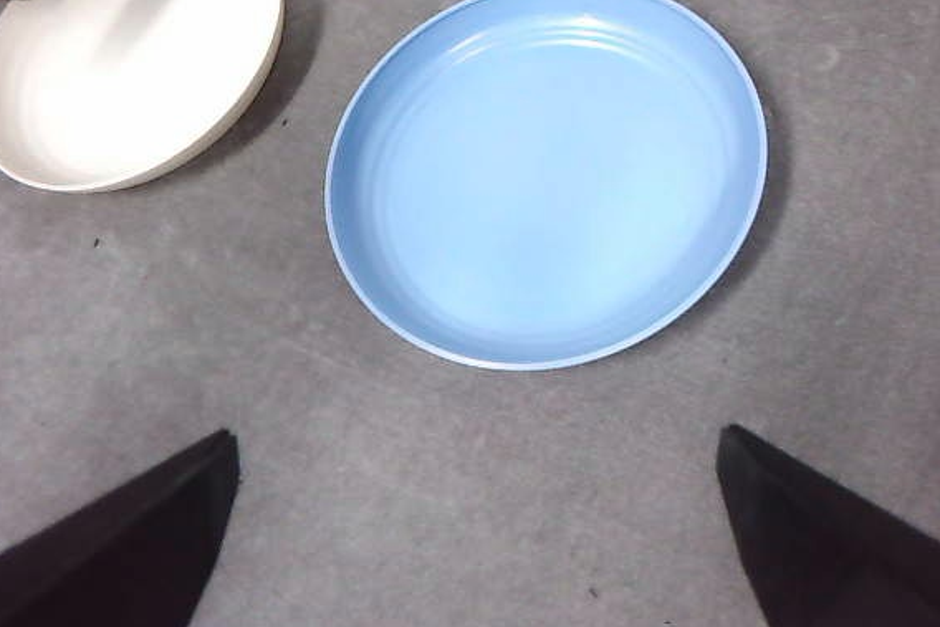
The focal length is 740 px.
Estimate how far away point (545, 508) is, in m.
0.303
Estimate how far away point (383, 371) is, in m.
0.343
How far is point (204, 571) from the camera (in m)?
0.110
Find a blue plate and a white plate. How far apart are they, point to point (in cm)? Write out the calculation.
Blue plate: pixel (548, 162), depth ~ 35.7 cm
White plate: pixel (139, 47), depth ~ 44.6 cm
Gap in the image plane ~ 24.9 cm
Depth gap = 44.6 - 35.7 = 8.9 cm
Distance = sqrt(gap in the image plane**2 + depth gap**2) = sqrt(24.9**2 + 8.9**2) = 26.4 cm
